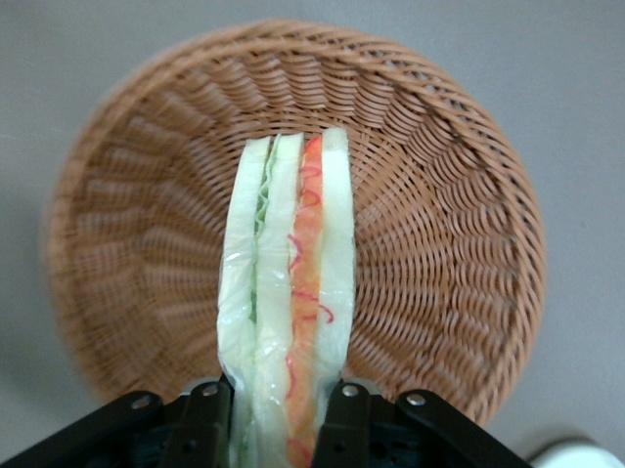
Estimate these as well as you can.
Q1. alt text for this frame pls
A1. A black gripper holds a wrapped sandwich over a round wicker basket.

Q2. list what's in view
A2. A wrapped sandwich, a woven basket, black gripper fingers, a plain grey surface and part of a white object at the bottom right.

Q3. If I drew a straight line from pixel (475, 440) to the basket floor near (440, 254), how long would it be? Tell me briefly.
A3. Around 17.2cm, point to point.

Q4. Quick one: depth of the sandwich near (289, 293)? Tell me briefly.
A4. Close to 13.0cm.

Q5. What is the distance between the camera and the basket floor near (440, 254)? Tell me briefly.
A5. Close to 25.5cm.

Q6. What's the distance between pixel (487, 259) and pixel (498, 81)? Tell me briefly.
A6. Close to 11.6cm.

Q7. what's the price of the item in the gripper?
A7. can't tell from the photo

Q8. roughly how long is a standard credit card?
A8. About 8.6 cm along its long side.

